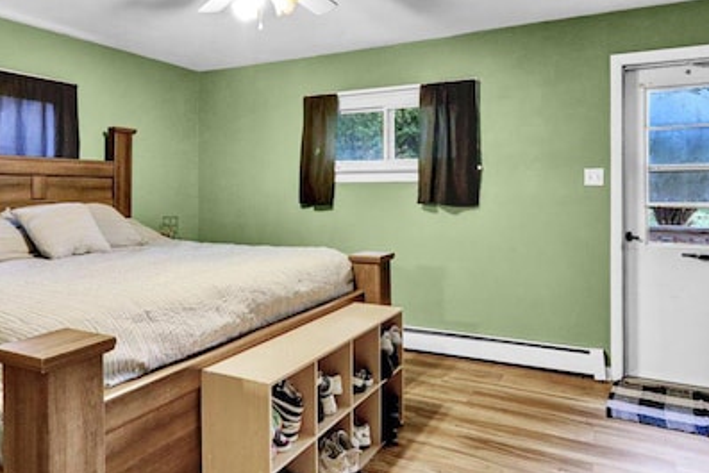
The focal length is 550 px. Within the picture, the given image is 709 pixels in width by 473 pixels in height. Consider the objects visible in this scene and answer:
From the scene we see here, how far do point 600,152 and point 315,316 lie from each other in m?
2.20

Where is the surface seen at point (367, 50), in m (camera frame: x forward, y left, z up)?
(4.28, -0.10, 1.48)

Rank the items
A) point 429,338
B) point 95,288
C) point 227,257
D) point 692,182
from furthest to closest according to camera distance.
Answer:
point 429,338
point 692,182
point 227,257
point 95,288

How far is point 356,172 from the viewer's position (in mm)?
4402

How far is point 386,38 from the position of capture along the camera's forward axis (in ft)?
13.2

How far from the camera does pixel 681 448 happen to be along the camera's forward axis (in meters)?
2.62

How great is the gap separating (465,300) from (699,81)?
6.64 ft

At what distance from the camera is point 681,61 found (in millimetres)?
3321

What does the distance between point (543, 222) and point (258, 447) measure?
8.71ft

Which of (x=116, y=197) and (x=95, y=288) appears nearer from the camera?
(x=95, y=288)

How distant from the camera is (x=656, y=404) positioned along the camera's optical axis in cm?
315

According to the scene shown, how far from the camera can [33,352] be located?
1.25m

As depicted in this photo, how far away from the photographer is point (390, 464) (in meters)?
2.44

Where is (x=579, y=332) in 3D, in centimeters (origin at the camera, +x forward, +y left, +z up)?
(367, -147, -62)

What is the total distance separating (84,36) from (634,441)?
4320mm

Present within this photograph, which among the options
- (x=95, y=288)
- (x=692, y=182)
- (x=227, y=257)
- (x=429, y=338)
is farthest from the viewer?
(x=429, y=338)

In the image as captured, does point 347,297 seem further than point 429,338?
No

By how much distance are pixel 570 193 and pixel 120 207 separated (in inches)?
128

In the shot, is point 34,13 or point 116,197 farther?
point 116,197

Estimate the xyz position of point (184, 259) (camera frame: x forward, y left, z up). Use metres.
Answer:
(2.84, 0.89, -0.12)

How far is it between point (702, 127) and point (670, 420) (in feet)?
5.64

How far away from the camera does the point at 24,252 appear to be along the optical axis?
301 centimetres

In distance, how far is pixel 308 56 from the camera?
4.51 metres
